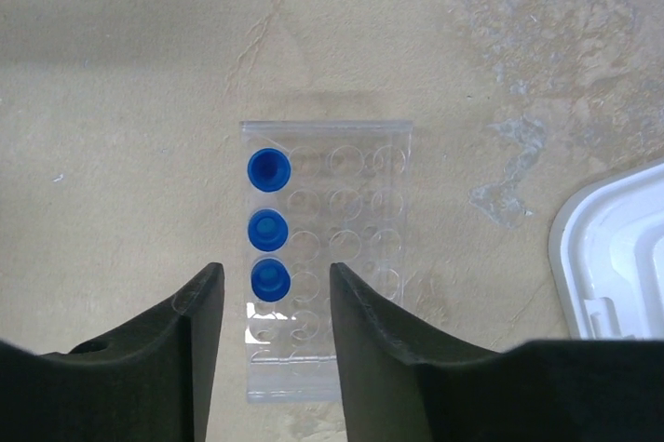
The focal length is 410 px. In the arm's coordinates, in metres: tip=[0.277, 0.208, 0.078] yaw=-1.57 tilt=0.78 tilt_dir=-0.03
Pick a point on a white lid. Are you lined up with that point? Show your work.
White lid: pixel (609, 230)
Spot straight below the gripper: (274, 243)
Offset right in the picture ≈ 0.173 m
Offset up in the picture ≈ 0.007 m
Picture right, in the arm's axes = (cos(yaw), sin(yaw)) = (cos(-1.57), sin(-1.57)) = (0.001, -1.000)
Picture up, in the arm's axes = (-sin(yaw), cos(yaw)) = (1.000, 0.001)
Move = offset right · picture right + offset up · picture up = 0.173 · (0.001, -1.000) + 0.007 · (1.000, 0.001) = (0.007, -0.173) m
Goal = tip + move = (0.277, 0.208) + (0.007, -0.173) = (0.284, 0.035) m
Distance to move = √(0.007² + (-0.173)²) = 0.173 m
Lined up (within 0.02 m)? 0.173 ≥ 0.02, so no
